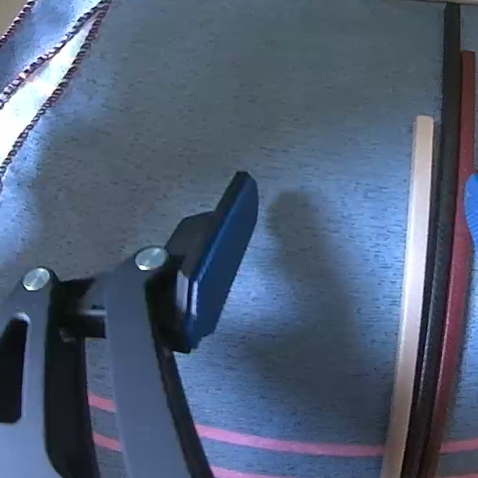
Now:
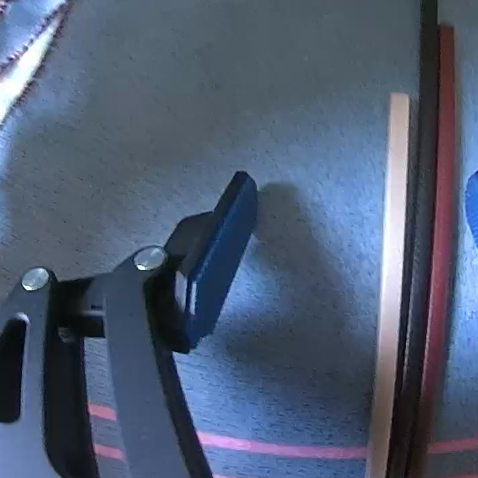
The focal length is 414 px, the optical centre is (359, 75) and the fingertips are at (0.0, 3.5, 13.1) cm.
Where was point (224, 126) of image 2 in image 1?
[258, 138]
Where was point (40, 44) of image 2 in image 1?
[72, 46]
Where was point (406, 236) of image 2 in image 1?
[428, 250]
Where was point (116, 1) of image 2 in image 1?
[150, 7]
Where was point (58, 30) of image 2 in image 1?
[91, 33]
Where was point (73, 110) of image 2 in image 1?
[106, 114]
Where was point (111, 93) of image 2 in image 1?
[146, 100]
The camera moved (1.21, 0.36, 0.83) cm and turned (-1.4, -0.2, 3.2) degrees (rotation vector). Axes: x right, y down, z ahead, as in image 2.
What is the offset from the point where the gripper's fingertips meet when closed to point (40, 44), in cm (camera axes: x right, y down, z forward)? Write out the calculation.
Same point in image 1: (72, 46)
Lens distortion: too large to triangulate
Depth: about 12.7 cm
Right of the camera: about -12.6 cm
Down from the camera: about -1.2 cm
From the fingertips = (right, down, depth) - fingertips = (-12.6, -1.2, 12.7) - (0.0, 3.5, 13.1) = (-12.6, -4.7, -0.4) cm
Between the fingers? no
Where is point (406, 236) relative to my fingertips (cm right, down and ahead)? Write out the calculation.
Same point in image 1: (428, 250)
Lens distortion: too large to triangulate
Depth: about 12.5 cm
Right of the camera: about 1.5 cm
Down from the camera: about 5.2 cm
From the fingertips = (right, down, depth) - fingertips = (1.5, 5.2, 12.5) - (0.0, 3.5, 13.1) = (1.5, 1.7, -0.6) cm
Between the fingers? maybe
